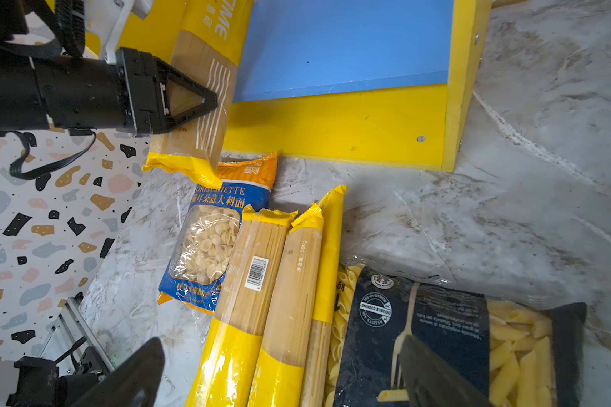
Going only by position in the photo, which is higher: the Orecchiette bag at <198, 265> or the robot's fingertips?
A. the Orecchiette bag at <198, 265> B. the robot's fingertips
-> A.
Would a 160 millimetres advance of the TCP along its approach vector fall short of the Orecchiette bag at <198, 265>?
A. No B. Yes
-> B.
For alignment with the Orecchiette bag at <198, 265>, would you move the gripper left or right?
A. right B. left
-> B.
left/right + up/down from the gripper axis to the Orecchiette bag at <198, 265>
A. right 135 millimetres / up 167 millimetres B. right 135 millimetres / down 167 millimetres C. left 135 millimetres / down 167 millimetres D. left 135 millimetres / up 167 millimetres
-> C.
